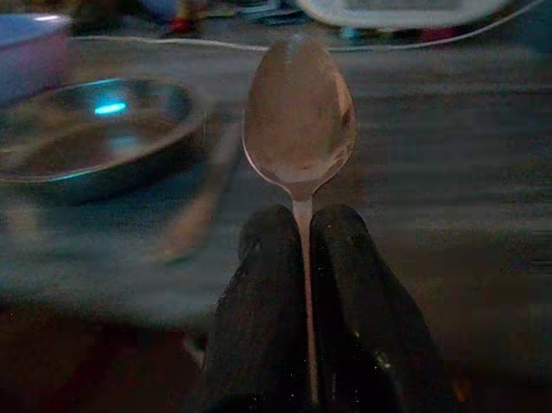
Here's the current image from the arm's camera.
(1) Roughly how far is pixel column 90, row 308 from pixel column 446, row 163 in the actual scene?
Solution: 8.1 inches
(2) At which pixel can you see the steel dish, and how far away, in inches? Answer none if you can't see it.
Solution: column 89, row 128, 10.5 inches
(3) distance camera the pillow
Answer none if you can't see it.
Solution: none
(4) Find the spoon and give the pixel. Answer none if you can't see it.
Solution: column 298, row 119
